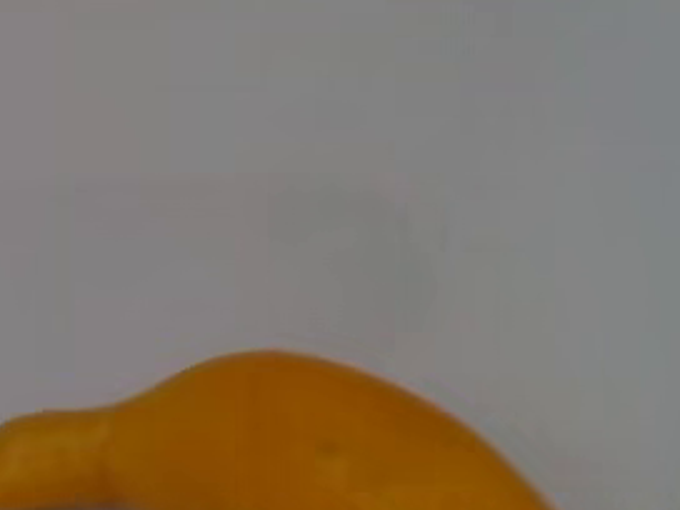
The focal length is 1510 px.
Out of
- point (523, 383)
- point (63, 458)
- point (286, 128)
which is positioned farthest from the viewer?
point (286, 128)

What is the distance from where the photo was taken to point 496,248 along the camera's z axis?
0.299m

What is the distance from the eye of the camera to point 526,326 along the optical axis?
11.29 inches

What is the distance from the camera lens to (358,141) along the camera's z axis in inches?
12.52

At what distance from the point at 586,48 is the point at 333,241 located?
0.253 feet

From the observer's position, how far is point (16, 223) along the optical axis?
30.4 cm

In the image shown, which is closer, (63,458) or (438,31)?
(63,458)

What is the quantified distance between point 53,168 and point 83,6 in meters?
0.051

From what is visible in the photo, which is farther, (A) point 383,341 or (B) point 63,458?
(A) point 383,341

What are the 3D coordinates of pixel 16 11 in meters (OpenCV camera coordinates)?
(-0.074, -0.056, 0.345)

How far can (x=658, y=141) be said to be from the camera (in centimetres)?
31.7

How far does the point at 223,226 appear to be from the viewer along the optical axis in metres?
0.303

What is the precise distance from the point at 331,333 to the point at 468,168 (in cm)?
5.1

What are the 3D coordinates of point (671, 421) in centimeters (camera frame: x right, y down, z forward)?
(5.9, 3.0, 27.3)

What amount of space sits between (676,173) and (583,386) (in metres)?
0.058

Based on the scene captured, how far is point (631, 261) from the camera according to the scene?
0.975 ft

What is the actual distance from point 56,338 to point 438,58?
10.7 centimetres

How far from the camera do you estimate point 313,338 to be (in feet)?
0.936

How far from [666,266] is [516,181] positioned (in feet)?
0.115

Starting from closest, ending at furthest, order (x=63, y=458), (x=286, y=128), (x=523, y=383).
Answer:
(x=63, y=458) → (x=523, y=383) → (x=286, y=128)

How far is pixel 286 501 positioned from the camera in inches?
8.57

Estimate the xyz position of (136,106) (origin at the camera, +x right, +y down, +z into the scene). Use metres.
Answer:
(-0.044, -0.032, 0.325)

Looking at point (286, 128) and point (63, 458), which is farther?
point (286, 128)
